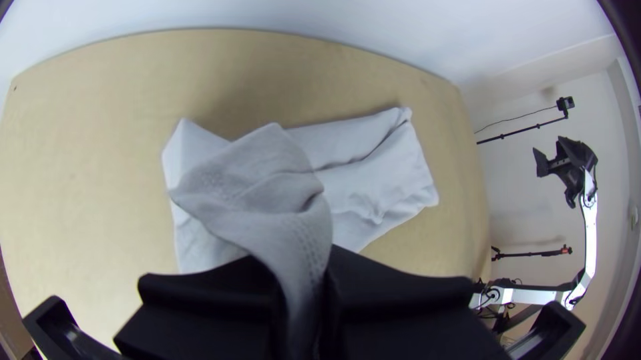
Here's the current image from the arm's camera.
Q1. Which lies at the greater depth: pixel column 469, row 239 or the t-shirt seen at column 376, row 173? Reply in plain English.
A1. Of pixel column 469, row 239 and the t-shirt seen at column 376, row 173, the more distant from the viewpoint is pixel column 469, row 239.

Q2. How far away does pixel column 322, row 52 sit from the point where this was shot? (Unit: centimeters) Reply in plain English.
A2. Along the camera's viewing axis, pixel column 322, row 52 is 35.6 cm out.

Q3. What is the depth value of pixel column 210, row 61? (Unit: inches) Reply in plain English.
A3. From where the picture was taken, pixel column 210, row 61 is about 10.2 in away.

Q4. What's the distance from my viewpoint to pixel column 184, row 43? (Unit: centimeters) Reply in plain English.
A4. In this image, the depth of pixel column 184, row 43 is roughly 24.1 cm.

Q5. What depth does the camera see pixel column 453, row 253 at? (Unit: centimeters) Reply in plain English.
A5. Along the camera's viewing axis, pixel column 453, row 253 is 47.9 cm out.

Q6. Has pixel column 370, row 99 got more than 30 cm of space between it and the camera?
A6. yes

